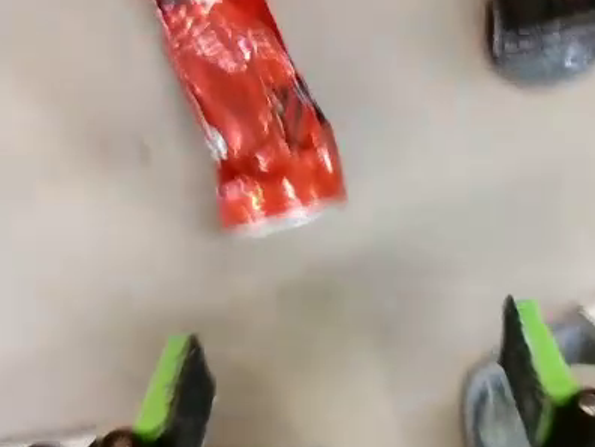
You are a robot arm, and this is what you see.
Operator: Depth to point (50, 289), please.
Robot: 0.23 metres.
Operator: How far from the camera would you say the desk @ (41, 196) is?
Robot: 0.23 metres.
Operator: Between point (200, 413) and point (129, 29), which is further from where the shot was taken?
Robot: Point (129, 29).
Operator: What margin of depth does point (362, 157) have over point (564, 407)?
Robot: 0.15 metres.
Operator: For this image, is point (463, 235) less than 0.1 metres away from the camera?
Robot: No.
